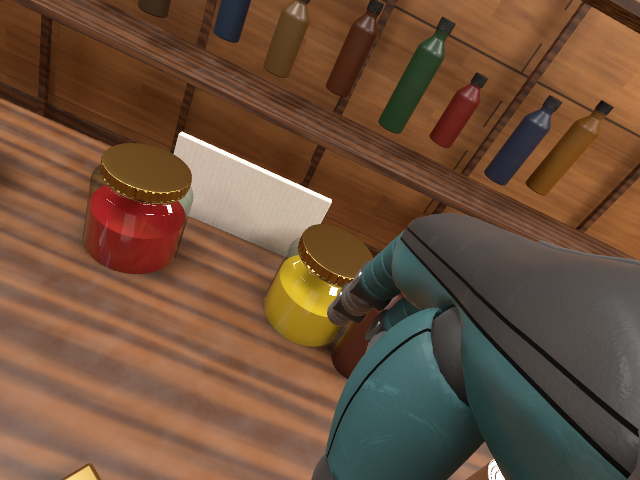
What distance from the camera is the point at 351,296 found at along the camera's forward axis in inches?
7.32

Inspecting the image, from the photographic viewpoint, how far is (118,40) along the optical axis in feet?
4.319

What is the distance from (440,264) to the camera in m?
0.102

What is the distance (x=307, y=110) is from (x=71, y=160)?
866 mm

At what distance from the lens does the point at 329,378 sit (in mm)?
731

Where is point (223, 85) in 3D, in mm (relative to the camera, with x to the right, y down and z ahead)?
(-316, -506, 1392)

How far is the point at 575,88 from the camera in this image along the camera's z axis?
1962 millimetres

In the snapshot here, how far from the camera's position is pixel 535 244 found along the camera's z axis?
0.309ft

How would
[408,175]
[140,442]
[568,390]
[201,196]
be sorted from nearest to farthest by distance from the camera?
1. [568,390]
2. [140,442]
3. [201,196]
4. [408,175]

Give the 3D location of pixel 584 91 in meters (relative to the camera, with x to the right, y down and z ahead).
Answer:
(1.222, -0.686, 1.964)

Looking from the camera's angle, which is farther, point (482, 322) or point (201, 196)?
point (201, 196)

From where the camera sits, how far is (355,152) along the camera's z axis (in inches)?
56.16

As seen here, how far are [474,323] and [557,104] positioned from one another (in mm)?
1500

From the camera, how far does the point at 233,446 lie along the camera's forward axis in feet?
1.893

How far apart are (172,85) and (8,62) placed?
0.880 metres

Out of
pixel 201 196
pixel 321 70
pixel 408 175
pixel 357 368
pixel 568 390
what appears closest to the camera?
pixel 568 390

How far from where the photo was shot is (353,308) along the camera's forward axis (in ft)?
0.623

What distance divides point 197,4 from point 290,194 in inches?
62.10

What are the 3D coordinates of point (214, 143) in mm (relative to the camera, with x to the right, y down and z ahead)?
(-579, -529, 2332)

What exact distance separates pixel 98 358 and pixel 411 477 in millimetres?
613

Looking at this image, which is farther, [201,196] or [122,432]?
[201,196]

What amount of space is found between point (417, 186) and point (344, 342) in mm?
861

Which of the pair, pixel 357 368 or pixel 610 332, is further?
pixel 357 368
